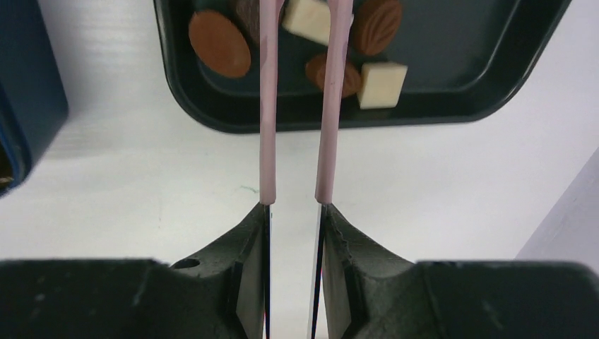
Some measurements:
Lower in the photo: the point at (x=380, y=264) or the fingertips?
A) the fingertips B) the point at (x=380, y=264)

B

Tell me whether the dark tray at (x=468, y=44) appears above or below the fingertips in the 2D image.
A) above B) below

A

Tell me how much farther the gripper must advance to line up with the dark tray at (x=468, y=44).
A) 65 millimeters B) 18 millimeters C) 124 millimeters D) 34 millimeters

C

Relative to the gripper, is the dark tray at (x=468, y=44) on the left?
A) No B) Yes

A

